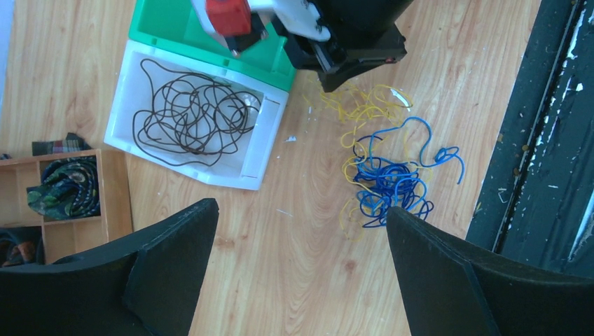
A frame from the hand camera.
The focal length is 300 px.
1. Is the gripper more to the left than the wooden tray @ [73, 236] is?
Nope
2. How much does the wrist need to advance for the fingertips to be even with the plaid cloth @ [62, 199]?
12.5 cm in the pointing direction.
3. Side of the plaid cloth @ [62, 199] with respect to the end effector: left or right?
From what I can see, left.
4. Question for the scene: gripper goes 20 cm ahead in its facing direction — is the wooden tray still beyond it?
Nope
